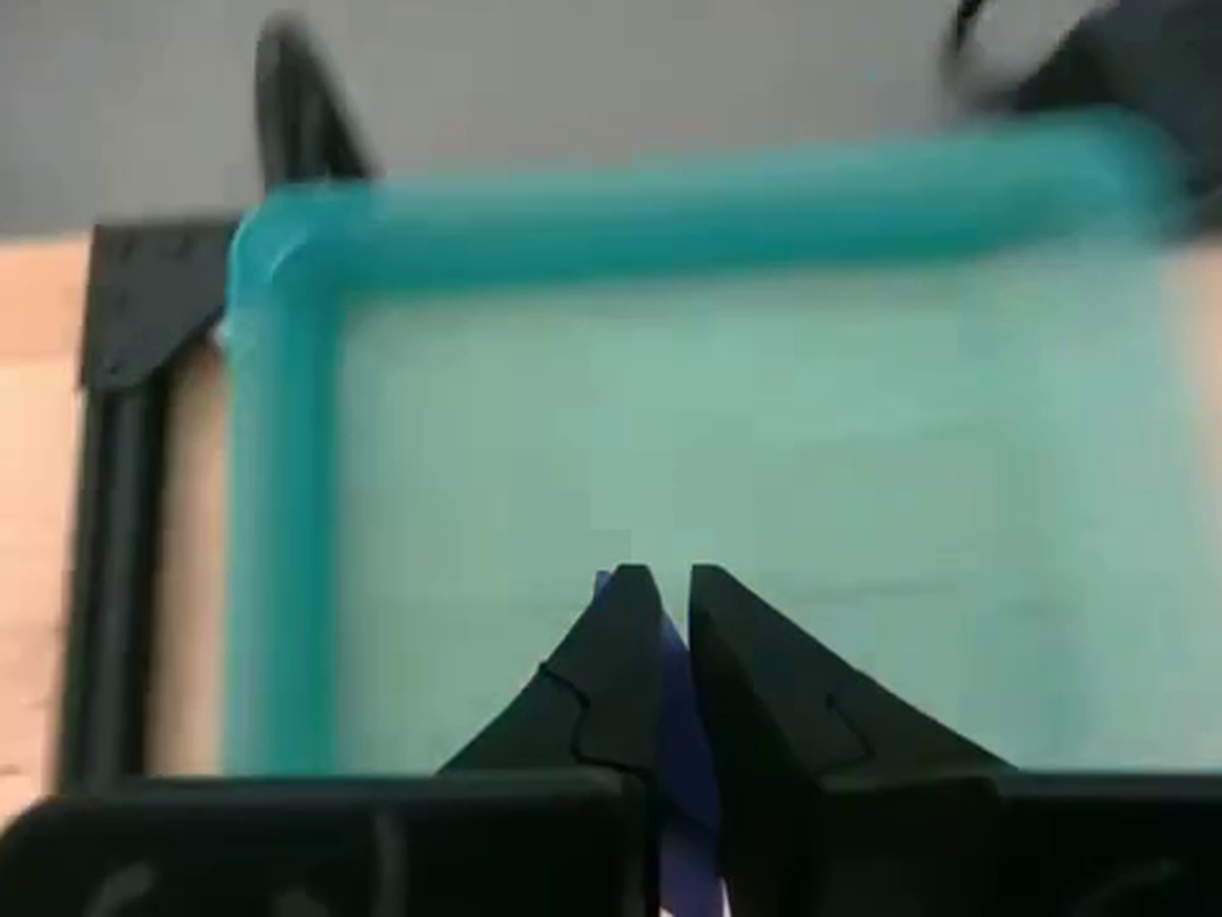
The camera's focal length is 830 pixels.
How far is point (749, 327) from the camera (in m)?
0.29
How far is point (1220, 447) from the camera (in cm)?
27.2
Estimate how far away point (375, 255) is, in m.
0.27
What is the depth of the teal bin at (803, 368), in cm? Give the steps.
Real size ≈ 30.7 cm
Opposite edges: (230, 452), (1203, 444)
Size in pixels = √((1203 − 230)² + (452 − 444)²) = 973 px
Depth = focal length × real size / size in pixels = 830 × 30.7 / 973 = 26.2 cm
